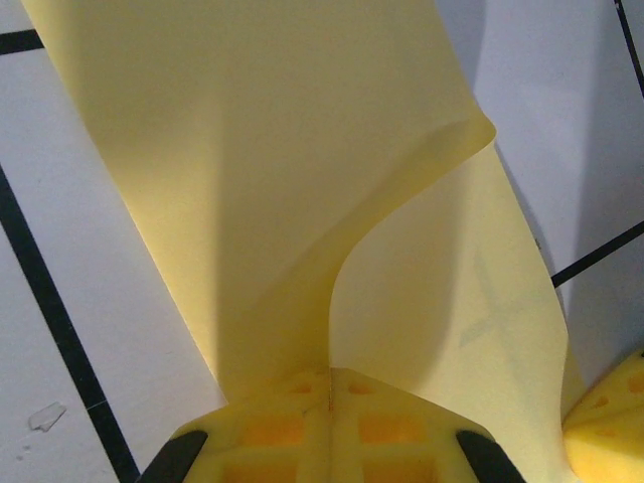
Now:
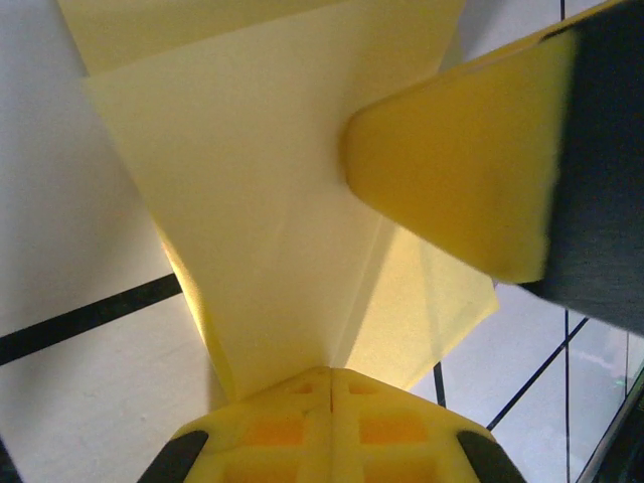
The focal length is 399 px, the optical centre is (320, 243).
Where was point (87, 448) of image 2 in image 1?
out of view
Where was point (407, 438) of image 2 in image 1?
on the gripper
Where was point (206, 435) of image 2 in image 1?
on the gripper
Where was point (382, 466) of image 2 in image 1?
on the gripper
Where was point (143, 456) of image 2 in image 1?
out of view
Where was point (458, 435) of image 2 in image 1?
on the gripper
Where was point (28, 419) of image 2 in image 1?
out of view
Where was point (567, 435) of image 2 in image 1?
out of view
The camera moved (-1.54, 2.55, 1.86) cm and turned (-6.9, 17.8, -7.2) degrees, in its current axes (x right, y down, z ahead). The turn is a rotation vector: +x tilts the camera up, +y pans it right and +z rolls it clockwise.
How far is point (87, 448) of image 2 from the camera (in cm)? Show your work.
Same point in image 1: out of view, so can't triangulate
Depth ≈ 6.5 cm
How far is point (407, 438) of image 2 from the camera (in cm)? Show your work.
Same point in image 1: it moves with the camera, so can't triangulate
Depth ≈ 7.2 cm
